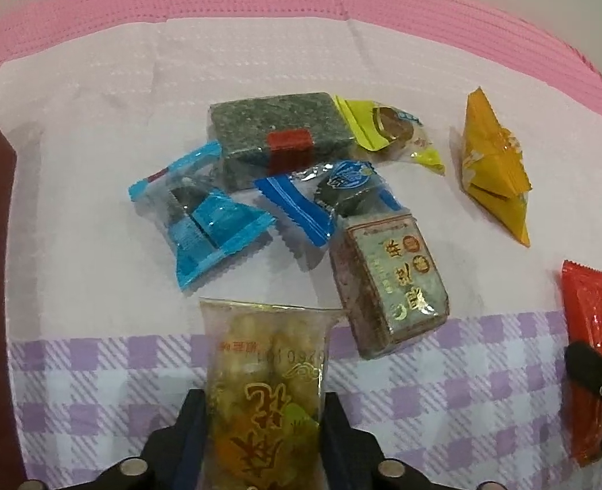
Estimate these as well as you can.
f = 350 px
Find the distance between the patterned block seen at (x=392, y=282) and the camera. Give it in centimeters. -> 12 cm from the camera.
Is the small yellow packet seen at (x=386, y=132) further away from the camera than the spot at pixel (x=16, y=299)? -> Yes.
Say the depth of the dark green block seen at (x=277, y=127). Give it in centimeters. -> That's 15 cm.
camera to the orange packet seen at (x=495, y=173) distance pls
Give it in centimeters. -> 16 cm from the camera.
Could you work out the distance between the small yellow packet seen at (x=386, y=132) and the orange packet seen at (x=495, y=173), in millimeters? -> It's about 59 mm.
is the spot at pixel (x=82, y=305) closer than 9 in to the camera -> Yes.
